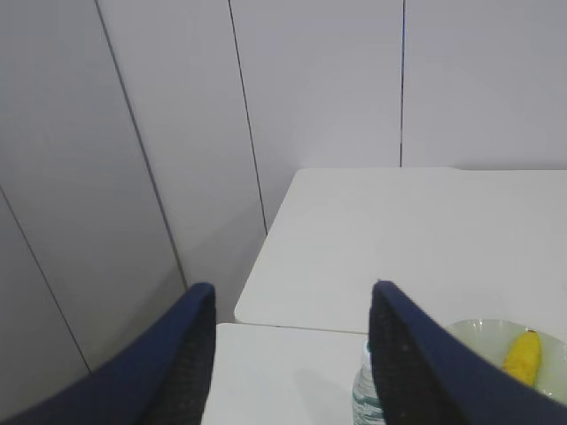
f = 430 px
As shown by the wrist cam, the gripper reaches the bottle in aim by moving down.
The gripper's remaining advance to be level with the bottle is 22.8 cm.
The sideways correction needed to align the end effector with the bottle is 7.8 cm to the right.
